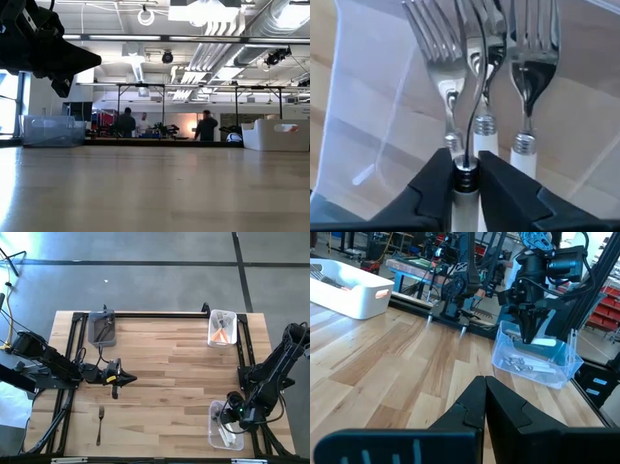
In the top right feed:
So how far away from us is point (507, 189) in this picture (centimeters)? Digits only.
7.5
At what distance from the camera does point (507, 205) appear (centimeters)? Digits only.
7.3
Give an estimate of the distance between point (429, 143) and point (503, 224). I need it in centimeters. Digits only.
12.0
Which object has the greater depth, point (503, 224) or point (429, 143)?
point (429, 143)
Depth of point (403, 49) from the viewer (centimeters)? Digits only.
16.8
